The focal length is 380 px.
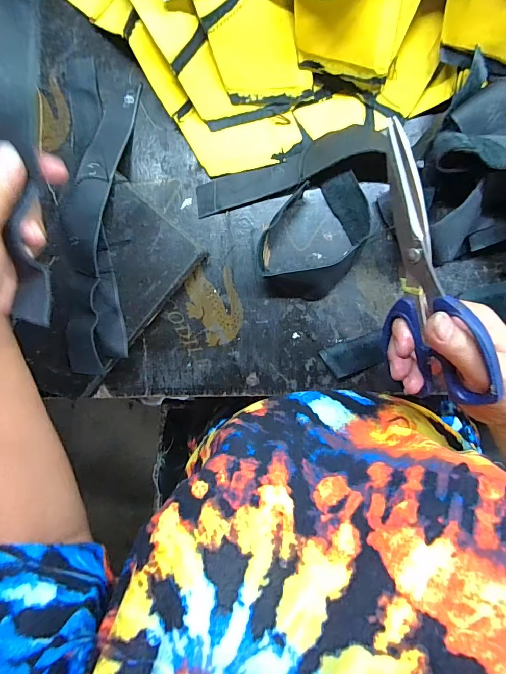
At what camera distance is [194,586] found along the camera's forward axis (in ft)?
0.63

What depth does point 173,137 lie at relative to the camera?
0.38 metres

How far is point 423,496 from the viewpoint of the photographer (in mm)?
228

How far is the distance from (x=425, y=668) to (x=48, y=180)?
1.096 feet

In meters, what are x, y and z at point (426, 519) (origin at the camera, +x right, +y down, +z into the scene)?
(0.098, 0.103, 0.216)

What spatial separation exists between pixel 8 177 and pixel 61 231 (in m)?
0.13

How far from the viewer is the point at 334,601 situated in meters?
0.19

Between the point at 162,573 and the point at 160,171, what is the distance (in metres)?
0.34

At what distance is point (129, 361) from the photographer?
394mm

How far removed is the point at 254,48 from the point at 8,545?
0.43 metres

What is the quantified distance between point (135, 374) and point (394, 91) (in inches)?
14.18

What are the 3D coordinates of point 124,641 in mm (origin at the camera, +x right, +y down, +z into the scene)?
(-62, 146, 184)

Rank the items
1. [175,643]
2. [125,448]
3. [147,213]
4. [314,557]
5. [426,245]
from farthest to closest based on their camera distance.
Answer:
[125,448] → [147,213] → [426,245] → [314,557] → [175,643]

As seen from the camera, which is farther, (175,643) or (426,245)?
(426,245)

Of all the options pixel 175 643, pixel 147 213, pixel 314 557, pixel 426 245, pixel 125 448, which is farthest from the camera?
pixel 125 448

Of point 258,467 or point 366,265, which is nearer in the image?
point 258,467

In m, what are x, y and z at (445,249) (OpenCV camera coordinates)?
(0.159, -0.072, 0.316)

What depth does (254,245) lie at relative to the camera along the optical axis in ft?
1.24

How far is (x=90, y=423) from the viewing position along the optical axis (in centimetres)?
111.0

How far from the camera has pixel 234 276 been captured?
383mm

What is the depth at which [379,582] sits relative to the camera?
0.643 ft

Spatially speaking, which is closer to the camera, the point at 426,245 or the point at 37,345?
the point at 426,245

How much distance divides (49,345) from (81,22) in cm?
31.6
